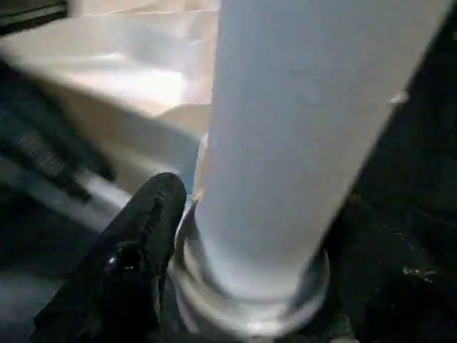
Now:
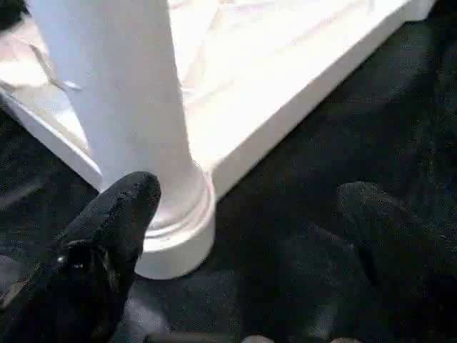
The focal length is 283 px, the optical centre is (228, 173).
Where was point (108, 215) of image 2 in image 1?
on the gripper
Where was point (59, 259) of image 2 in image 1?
on the gripper
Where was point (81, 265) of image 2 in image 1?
on the gripper
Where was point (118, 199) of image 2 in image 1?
on the gripper
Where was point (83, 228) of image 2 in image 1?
on the gripper
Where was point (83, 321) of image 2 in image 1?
on the gripper
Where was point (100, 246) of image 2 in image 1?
on the gripper
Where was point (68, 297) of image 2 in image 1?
on the gripper
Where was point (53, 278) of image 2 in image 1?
on the gripper
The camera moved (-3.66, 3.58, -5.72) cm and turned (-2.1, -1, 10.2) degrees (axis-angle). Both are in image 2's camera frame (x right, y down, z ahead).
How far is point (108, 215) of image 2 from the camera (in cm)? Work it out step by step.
Match in image 1: it moves with the camera, so can't triangulate
Estimated depth ~ 7.1 cm
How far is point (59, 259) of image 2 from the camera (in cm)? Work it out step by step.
Match in image 1: it moves with the camera, so can't triangulate
Estimated depth ~ 5.7 cm
